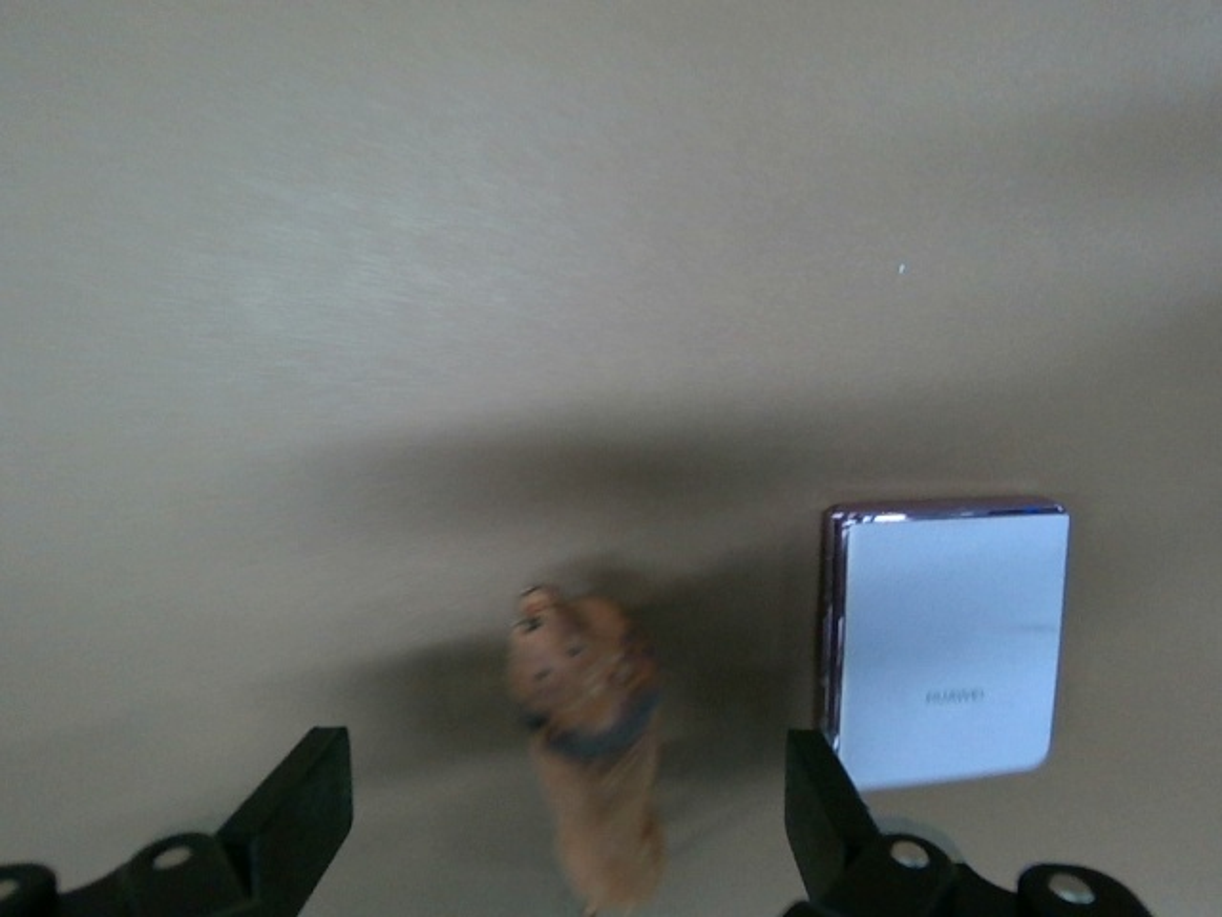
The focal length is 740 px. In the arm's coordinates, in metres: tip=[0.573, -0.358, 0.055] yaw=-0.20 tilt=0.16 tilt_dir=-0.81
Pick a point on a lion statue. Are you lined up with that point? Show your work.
Lion statue: pixel (589, 755)
Where the gripper would land: (566, 712)
Gap right in the image ≈ 0.006 m
Gap up in the image ≈ -0.012 m
Image right, in the arm's axes = (cos(yaw), sin(yaw)) = (cos(-0.20), sin(-0.20)) = (0.980, -0.199)
Image up, in the arm's axes = (-sin(yaw), cos(yaw)) = (0.199, 0.980)
Move = gap right * image right + gap up * image up = 0.006 * (0.980, -0.199) + (-0.012) * (0.199, 0.980) = (0.003, -0.013) m
New position = tip + move = (0.573, -0.358) + (0.003, -0.013) = (0.576, -0.371) m
Length of the move = sqrt(0.003^2 + (-0.013)^2) = 0.013 m
Lined up (within 0.02 m)? 0.013 < 0.02, so yes
